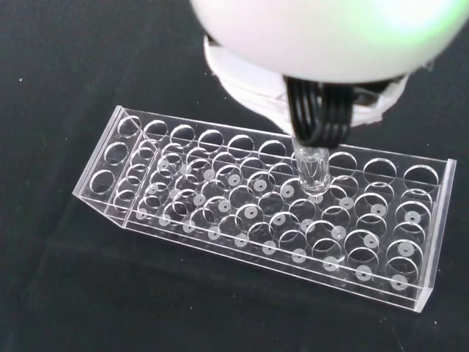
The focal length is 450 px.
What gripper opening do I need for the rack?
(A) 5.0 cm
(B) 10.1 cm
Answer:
B
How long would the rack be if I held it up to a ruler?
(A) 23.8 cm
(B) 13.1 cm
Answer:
A
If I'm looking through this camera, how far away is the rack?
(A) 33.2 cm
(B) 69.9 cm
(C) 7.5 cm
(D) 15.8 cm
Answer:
A
